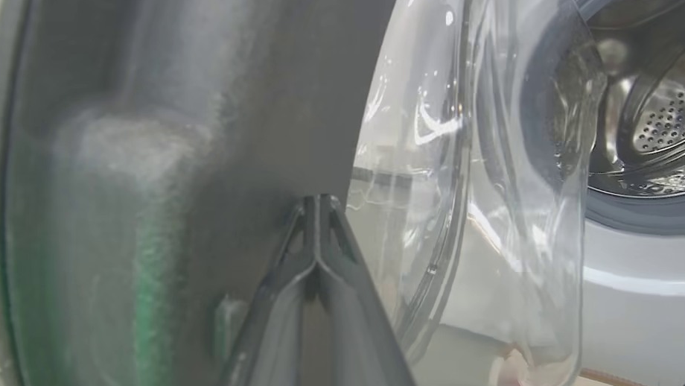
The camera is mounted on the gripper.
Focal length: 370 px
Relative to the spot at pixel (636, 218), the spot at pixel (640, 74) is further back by 22.5cm.
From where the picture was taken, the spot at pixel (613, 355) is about 56.2cm away.
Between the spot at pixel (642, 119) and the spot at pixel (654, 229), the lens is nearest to the spot at pixel (654, 229).
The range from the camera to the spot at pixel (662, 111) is 72.0cm.
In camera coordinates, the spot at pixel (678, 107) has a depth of 70.2cm.
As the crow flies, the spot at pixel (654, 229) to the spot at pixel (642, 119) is 38.0cm.
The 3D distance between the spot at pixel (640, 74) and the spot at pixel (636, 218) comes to 39.6cm.
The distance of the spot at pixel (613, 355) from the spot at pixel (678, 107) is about 49.1cm.
